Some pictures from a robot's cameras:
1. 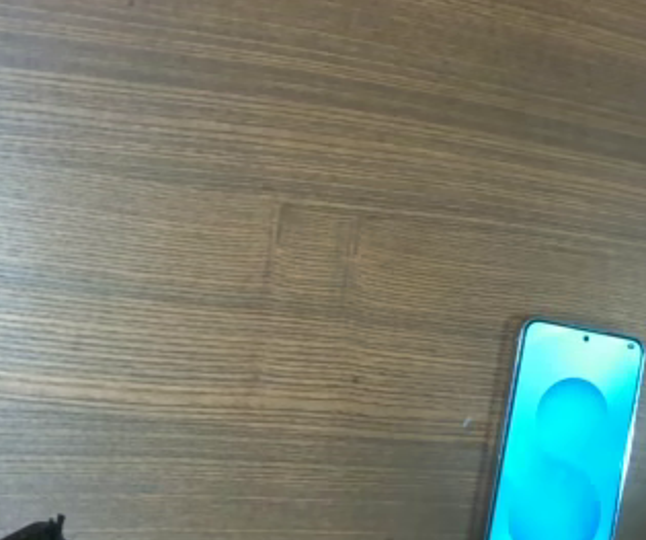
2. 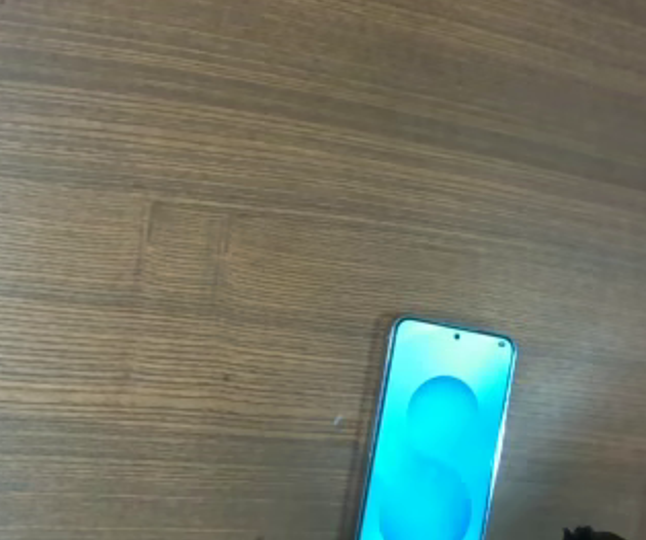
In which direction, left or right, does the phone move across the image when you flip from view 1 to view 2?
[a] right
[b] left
b
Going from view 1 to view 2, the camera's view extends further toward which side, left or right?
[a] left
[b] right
b
